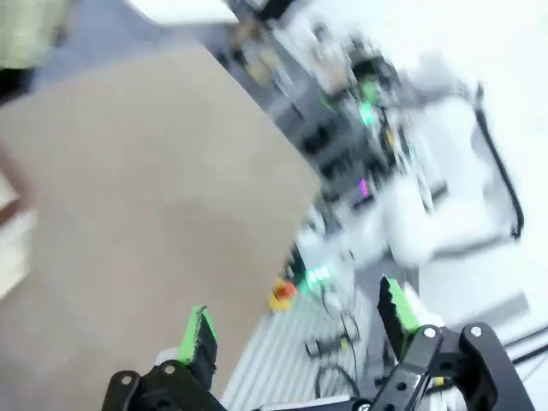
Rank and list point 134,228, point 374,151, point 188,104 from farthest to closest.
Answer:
point 374,151 > point 188,104 > point 134,228

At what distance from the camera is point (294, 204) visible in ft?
2.730

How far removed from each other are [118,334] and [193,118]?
19.85 inches

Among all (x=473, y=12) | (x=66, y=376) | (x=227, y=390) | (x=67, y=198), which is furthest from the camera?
(x=473, y=12)

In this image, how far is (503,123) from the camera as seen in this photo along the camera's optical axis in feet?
9.956

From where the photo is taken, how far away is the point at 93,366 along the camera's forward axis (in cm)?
32.5

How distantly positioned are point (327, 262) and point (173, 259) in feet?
1.655

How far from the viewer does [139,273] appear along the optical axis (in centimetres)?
44.2

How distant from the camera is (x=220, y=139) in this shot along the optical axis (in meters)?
0.730

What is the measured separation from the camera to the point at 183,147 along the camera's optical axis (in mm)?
631

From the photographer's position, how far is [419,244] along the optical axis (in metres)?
0.671

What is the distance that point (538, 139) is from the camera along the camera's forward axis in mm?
2816

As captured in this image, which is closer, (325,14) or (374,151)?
(374,151)

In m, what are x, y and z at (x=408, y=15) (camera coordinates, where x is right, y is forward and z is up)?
(1.571, 2.908, 2.297)

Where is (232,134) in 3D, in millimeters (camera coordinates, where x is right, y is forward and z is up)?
(-109, 772, 194)

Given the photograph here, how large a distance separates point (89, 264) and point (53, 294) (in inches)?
2.90

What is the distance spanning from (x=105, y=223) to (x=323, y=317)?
2.286 feet

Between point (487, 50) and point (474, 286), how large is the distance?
2712 millimetres

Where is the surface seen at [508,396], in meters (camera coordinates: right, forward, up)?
(0.069, 0.060, -0.055)

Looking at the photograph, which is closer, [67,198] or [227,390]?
[67,198]

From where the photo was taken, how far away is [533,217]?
2.333 metres

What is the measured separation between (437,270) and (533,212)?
4.043ft

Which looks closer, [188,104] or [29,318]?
[29,318]
